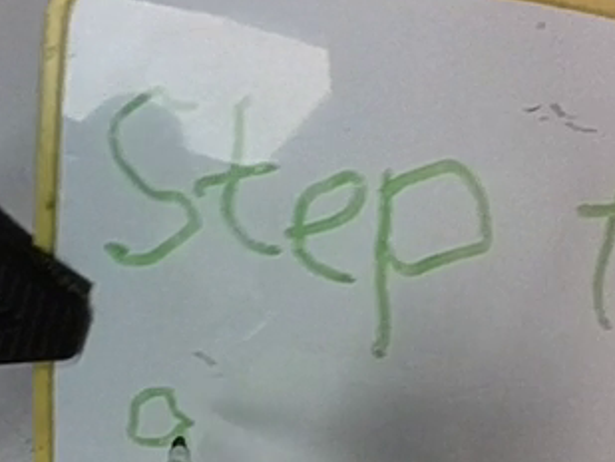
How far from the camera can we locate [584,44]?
13.2 centimetres

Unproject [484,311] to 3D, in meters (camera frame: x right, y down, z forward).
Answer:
(0.039, 0.017, 0.147)

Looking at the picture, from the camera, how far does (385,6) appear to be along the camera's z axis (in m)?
0.135

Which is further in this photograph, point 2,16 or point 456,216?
point 2,16

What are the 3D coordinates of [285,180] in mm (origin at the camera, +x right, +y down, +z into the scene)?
(-5, -11, 145)

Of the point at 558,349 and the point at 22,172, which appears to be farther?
the point at 22,172

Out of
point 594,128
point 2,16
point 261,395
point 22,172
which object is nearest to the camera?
point 594,128

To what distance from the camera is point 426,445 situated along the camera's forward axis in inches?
6.09

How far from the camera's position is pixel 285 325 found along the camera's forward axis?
15.2cm

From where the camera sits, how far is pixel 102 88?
0.144 m

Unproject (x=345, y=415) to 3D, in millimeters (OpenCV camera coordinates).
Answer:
(9, 42, 155)

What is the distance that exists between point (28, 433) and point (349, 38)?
223 mm

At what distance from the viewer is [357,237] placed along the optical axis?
14.6 centimetres

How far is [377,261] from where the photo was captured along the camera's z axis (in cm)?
14.7

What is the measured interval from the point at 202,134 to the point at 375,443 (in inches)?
3.19

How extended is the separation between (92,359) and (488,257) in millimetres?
96

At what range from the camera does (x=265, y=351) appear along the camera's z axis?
0.154 m

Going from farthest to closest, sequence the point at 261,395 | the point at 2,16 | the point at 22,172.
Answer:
the point at 2,16 > the point at 22,172 > the point at 261,395

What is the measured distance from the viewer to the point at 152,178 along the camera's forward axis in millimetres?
148

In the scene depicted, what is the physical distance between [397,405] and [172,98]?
3.34 inches

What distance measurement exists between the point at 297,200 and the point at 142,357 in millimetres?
53

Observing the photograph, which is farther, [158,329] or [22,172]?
[22,172]

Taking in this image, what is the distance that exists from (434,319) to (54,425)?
0.329 feet
